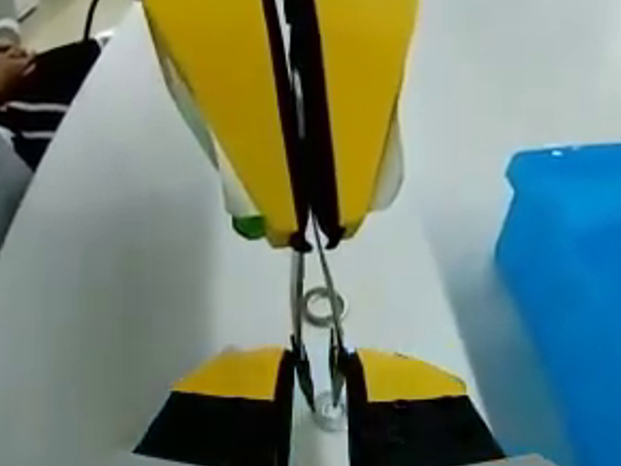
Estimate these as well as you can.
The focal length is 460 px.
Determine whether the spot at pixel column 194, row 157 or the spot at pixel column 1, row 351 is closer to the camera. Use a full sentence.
The nearer to the camera, of the spot at pixel column 194, row 157 and the spot at pixel column 1, row 351, is the spot at pixel column 1, row 351.

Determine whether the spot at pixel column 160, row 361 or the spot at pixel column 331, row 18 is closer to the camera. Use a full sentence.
The nearer to the camera, of the spot at pixel column 160, row 361 and the spot at pixel column 331, row 18, is the spot at pixel column 331, row 18.

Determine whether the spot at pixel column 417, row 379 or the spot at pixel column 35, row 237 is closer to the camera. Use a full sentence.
The nearer to the camera, of the spot at pixel column 417, row 379 and the spot at pixel column 35, row 237, is the spot at pixel column 417, row 379.

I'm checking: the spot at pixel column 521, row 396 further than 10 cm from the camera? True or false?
true

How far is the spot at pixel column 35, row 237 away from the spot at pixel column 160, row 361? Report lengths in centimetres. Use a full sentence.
The real-world distance between the spot at pixel column 35, row 237 and the spot at pixel column 160, row 361 is approximately 10.3 cm.

